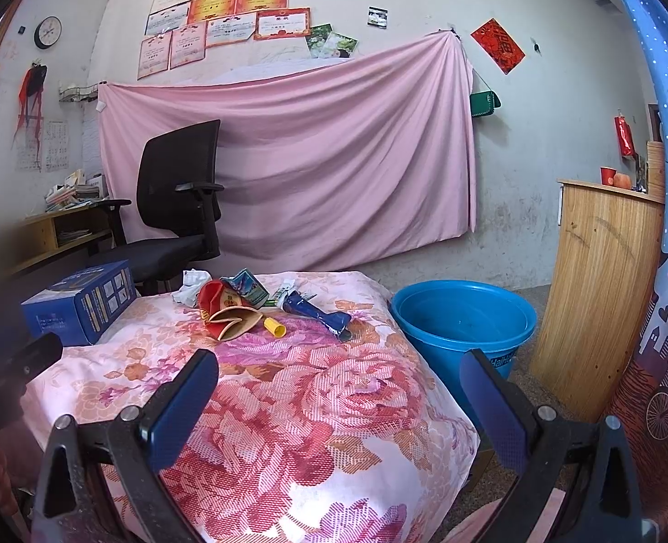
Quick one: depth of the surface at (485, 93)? I'd say 101.7 centimeters.
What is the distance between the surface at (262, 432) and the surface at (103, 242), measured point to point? I get 155.7 centimeters.
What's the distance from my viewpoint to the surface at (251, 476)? 12.5 centimeters, roughly.
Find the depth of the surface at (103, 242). 112.4 centimeters.
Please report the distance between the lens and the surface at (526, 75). It's roughly 111.9 centimeters from the lens.
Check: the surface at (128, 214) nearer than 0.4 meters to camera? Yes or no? No.
